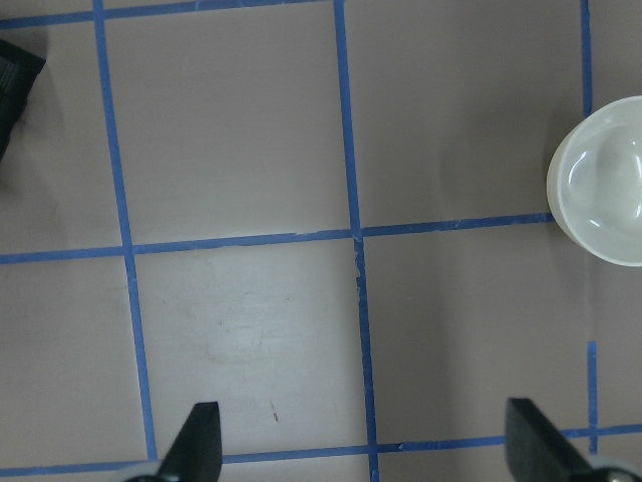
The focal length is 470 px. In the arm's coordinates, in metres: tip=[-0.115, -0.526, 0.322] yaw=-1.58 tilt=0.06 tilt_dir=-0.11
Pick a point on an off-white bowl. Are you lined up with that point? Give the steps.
Off-white bowl: at (594, 181)
Going straight down, the gripper lands at: (336, 280)
Gap right in the image ≈ 0.263 m
Gap up in the image ≈ 0.098 m
Image right, in the arm's axes = (cos(yaw), sin(yaw)) = (cos(-1.58), sin(-1.58)) = (-0.009, -1.000)
Image up, in the arm's axes = (-sin(yaw), cos(yaw)) = (1.000, -0.009)
Move = gap right × image right + gap up × image up = 0.263 × (-0.009, -1.000) + 0.098 × (1.000, -0.009) = (0.096, -0.264) m
Target = tip + move = (-0.115, -0.526) + (0.096, -0.264) = (-0.019, -0.790) m
Length of the move = √(0.096² + (-0.264)²) = 0.281 m
Lined up (within 0.02 m)? 0.281 ≥ 0.02, so no
